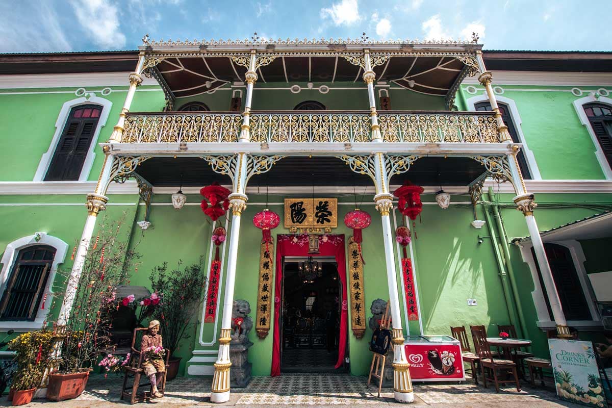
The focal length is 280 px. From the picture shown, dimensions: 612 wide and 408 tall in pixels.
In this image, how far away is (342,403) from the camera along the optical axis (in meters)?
4.61

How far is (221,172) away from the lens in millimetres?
6016

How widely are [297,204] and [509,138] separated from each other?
5.21m

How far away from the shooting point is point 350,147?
20.1 ft

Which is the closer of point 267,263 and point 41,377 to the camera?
point 41,377

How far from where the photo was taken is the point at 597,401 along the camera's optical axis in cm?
418

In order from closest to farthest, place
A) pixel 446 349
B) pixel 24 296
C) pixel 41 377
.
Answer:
1. pixel 41 377
2. pixel 446 349
3. pixel 24 296

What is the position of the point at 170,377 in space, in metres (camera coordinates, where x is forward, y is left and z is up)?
(5.99, 2.88, -3.67)

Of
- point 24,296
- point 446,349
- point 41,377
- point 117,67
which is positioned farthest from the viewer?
point 117,67

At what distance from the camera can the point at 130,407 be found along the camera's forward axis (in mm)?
4336

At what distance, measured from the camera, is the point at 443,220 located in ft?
25.2

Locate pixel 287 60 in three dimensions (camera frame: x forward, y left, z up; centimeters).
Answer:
(800, 53, 405)

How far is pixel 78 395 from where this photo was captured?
4.74m

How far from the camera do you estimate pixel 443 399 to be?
15.7 feet

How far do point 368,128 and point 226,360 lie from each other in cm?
552

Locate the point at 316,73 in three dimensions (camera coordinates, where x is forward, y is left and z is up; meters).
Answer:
(8.60, -0.33, 3.99)

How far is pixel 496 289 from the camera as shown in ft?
23.2

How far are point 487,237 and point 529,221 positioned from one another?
73.0 inches

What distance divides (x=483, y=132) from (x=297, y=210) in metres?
4.84

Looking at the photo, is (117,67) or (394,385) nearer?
(394,385)

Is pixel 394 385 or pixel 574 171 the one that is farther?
pixel 574 171

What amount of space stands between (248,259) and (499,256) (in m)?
6.49

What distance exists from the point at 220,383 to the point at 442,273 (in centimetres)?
568
